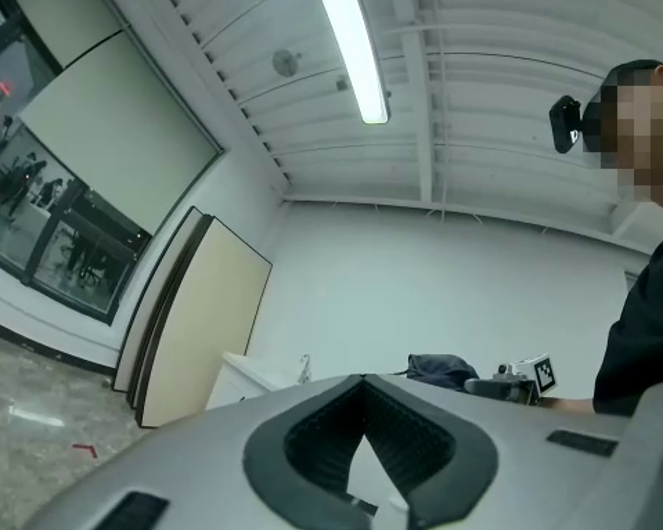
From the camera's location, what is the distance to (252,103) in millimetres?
1933

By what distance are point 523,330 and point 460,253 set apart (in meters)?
0.89

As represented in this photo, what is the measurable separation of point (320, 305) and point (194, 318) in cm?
116.7

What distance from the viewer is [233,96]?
75.40 inches

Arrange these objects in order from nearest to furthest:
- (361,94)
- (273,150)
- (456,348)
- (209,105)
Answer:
(361,94) → (456,348) → (209,105) → (273,150)

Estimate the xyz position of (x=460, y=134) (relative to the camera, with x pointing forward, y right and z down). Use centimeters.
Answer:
(137.4, 102.8, -110.4)

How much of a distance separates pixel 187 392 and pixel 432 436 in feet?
7.29

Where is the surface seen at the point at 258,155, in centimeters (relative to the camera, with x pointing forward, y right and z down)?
(251.9, -97.1, -140.3)

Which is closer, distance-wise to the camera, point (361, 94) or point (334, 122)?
point (361, 94)

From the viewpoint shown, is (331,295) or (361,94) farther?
(331,295)

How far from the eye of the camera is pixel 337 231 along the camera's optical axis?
2481 millimetres

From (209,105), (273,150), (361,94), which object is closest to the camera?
(361,94)

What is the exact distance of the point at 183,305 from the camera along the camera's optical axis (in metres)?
1.60

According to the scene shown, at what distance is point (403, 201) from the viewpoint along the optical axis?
6.828ft

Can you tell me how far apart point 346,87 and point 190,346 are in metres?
2.53

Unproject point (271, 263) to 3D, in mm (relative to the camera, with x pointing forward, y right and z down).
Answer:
(2642, -755, -19)

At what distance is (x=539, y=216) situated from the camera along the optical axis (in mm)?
1362

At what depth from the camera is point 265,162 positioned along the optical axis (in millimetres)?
2613

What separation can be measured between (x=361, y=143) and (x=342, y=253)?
117.3 cm

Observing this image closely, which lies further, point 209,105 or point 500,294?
point 209,105

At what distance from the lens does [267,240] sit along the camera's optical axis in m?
2.82

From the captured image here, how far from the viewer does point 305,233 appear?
268.5 centimetres

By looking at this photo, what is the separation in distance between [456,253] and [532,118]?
4.357 ft
